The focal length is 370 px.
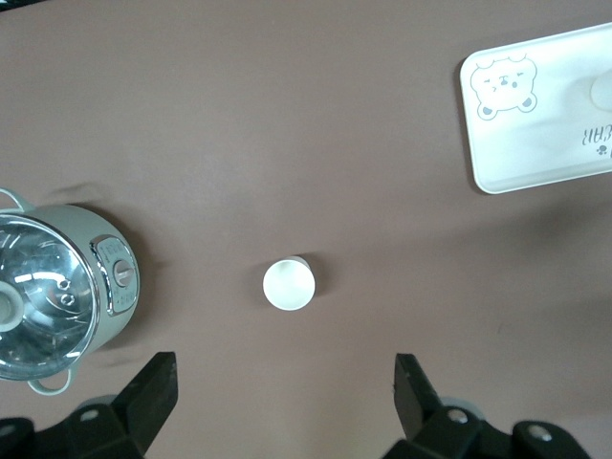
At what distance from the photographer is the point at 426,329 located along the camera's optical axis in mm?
637

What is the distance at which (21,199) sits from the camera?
1.709 ft

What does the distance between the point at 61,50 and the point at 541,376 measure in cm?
97.7

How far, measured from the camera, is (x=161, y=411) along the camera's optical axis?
0.14m

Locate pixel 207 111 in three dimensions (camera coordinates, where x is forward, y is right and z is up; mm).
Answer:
(602, -165, 199)

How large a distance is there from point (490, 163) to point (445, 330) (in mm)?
289

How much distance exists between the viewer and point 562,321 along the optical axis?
0.63m

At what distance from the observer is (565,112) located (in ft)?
1.91

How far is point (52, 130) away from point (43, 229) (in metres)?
0.21

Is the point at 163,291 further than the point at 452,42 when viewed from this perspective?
Yes

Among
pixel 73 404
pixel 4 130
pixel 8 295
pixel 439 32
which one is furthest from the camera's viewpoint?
pixel 73 404

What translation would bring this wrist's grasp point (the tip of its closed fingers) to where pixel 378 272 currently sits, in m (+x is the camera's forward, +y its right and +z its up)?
(0.463, 0.127, -0.003)

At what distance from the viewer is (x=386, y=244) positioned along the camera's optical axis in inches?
24.43

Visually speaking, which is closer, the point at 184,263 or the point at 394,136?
the point at 394,136

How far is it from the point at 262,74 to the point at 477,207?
1.350ft

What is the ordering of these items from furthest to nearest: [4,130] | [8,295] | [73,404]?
[73,404] → [4,130] → [8,295]

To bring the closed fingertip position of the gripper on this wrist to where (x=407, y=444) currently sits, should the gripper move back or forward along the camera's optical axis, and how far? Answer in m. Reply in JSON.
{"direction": "back", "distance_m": 0.077}

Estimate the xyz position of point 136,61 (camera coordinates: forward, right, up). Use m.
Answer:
(0.595, -0.280, 0.279)

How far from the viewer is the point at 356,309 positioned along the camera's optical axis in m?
0.64

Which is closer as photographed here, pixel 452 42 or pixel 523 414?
pixel 452 42

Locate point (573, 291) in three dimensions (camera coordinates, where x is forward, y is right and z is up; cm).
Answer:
(62.0, 44.6, -9.7)

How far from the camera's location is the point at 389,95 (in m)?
0.59

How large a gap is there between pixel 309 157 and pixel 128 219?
0.33 metres

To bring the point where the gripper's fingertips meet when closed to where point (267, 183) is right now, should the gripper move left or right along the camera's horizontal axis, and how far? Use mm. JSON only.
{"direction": "left", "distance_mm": 59}

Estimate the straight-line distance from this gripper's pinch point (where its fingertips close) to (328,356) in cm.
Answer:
51.1

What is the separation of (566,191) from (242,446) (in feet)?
2.35

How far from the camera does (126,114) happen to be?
60.7 centimetres
